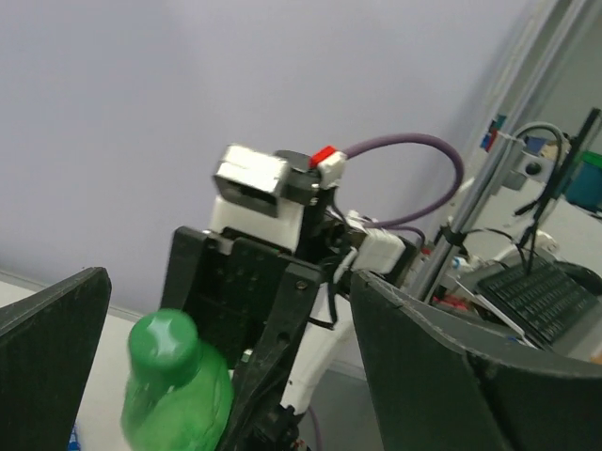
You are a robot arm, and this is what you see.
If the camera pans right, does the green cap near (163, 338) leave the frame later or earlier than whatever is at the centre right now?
earlier
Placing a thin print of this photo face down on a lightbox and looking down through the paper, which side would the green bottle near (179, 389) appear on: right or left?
right
